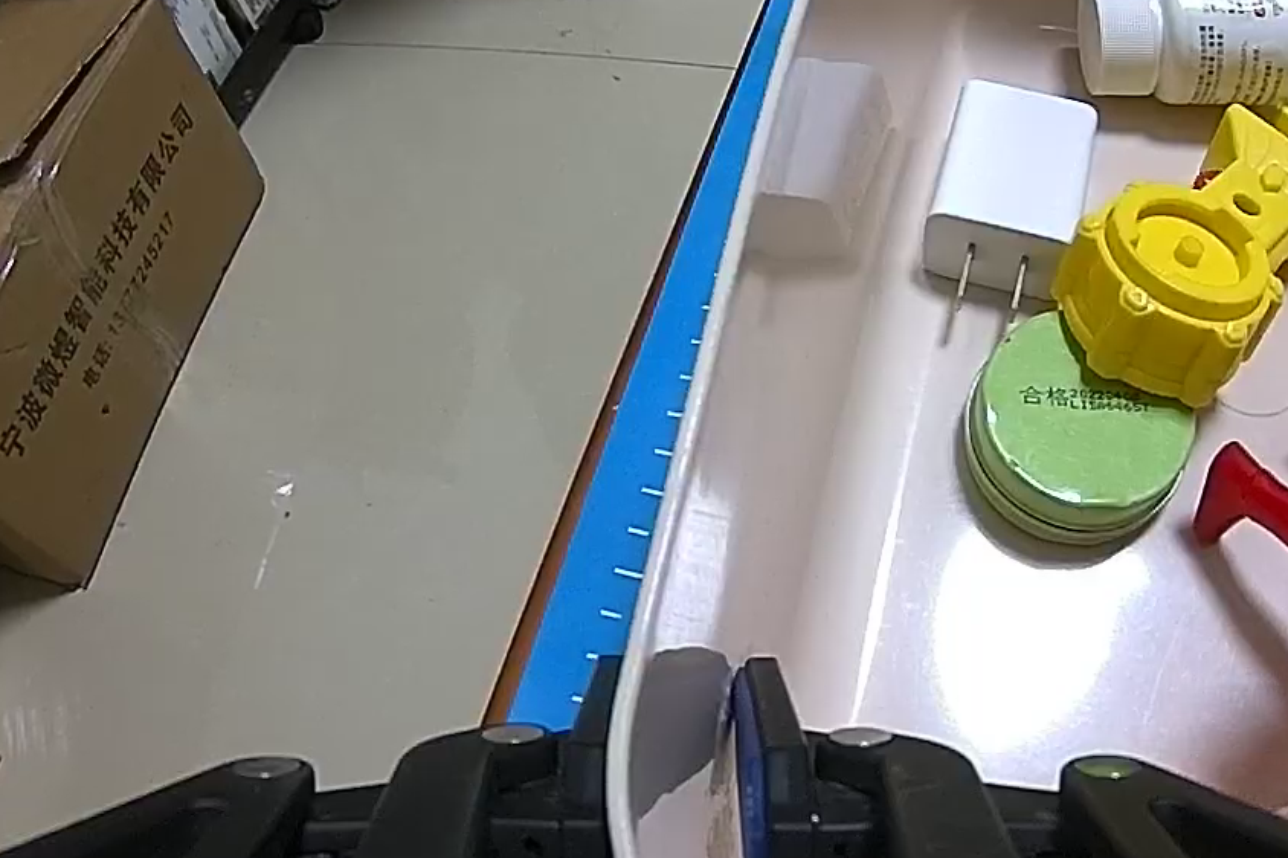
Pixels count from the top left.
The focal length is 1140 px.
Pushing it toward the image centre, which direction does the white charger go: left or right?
Left
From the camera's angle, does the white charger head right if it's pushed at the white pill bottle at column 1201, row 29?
Yes
